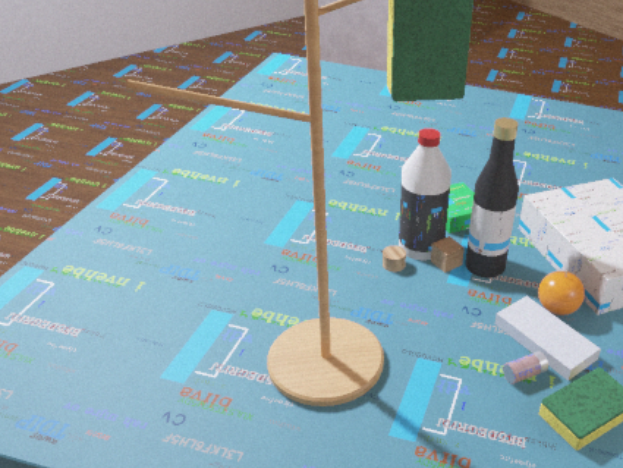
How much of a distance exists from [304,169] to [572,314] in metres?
0.542

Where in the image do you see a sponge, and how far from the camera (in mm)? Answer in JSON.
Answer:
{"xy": [588, 408], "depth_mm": 723}

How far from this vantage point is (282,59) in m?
1.622

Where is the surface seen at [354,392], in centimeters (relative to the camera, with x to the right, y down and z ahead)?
(4.9, 18.3, 78.3)

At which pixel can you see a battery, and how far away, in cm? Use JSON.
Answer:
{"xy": [525, 367], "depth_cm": 78.3}

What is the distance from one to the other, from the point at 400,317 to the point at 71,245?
0.494 m

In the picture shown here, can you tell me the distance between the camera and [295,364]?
823 mm

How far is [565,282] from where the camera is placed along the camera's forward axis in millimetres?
858

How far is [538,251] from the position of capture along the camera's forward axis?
1005mm

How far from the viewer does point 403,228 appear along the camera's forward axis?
38.88 inches

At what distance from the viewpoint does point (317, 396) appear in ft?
2.560

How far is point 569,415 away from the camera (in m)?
0.717

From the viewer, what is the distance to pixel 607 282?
33.43 inches

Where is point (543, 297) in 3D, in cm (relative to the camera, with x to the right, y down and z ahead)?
(30.8, 8.4, 87.3)

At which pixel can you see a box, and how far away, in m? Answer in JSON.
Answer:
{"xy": [610, 244], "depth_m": 0.909}

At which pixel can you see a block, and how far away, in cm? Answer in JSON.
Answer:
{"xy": [447, 254], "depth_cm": 95.4}
